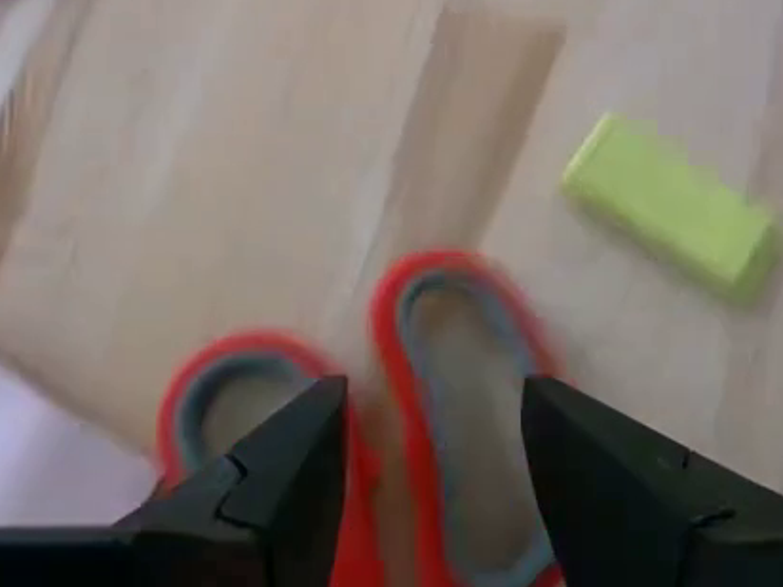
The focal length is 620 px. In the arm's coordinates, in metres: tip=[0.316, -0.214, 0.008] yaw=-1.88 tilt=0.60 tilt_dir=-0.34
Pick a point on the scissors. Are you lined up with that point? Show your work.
Scissors: at (424, 451)
Spot straight below the gripper: (436, 412)
Gap right in the picture: about -0.003 m
Gap up in the picture: about -0.008 m
Picture right, in the arm's axes = (cos(yaw), sin(yaw)) = (cos(-1.88), sin(-1.88)) = (-0.304, -0.953)
Picture up, in the arm's axes = (-sin(yaw), cos(yaw)) = (0.953, -0.304)
Move = gap right * picture right + gap up * picture up = -0.003 * (-0.304, -0.953) + (-0.008) * (0.953, -0.304) = (-0.007, 0.005) m
Goal = tip + move = (0.316, -0.214) + (-0.007, 0.005) = (0.309, -0.209) m
Length of the move = sqrt((-0.007)^2 + 0.005^2) = 0.009 m
Lined up (within 0.02 m)? 0.009 < 0.02, so yes
